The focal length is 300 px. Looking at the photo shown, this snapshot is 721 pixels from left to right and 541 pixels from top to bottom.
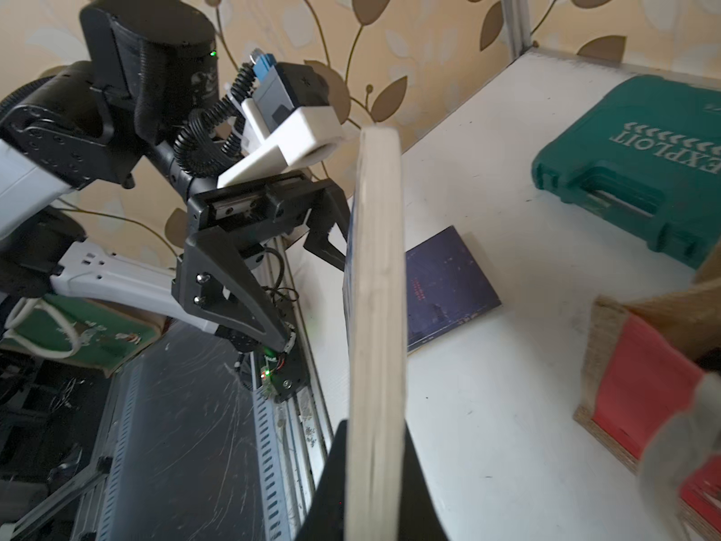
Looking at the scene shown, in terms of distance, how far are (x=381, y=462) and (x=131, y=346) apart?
899 millimetres

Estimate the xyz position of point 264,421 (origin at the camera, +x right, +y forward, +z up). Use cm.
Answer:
(-15.6, 49.9, -22.9)

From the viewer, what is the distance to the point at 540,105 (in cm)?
55.5

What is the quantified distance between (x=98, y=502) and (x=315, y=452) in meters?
0.497

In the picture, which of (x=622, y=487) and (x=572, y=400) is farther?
(x=572, y=400)

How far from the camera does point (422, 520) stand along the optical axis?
0.197 feet

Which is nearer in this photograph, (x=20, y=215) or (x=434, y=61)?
(x=20, y=215)

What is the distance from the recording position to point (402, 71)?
665mm

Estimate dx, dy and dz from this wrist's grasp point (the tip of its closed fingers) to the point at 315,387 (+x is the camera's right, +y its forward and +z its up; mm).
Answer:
(-74, 402, -128)

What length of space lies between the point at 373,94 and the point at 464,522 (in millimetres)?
712

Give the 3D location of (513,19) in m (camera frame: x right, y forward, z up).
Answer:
(0.339, 0.653, 0.517)

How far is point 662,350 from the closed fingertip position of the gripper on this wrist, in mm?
139

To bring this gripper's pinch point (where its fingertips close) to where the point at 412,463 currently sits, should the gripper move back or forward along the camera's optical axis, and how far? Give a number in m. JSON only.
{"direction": "back", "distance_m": 0.022}

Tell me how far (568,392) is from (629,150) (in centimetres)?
28.5

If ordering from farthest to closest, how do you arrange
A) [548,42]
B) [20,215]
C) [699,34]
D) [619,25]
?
[548,42]
[619,25]
[699,34]
[20,215]

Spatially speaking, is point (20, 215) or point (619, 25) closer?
point (20, 215)

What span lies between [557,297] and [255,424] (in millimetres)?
484

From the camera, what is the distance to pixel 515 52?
27.37 inches

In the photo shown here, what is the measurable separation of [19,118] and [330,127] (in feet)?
0.747

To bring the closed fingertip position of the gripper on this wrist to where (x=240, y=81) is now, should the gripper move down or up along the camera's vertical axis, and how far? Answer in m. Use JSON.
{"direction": "up", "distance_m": 0.157}

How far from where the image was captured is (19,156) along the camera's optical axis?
0.229 metres

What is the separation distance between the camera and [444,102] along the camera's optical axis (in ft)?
2.426

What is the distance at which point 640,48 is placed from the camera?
1.652 feet

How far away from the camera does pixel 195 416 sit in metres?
0.583

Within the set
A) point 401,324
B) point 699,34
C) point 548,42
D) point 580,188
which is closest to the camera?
point 401,324

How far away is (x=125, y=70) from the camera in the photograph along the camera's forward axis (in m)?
0.205

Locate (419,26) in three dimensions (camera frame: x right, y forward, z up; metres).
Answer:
(0.124, 0.621, 0.475)
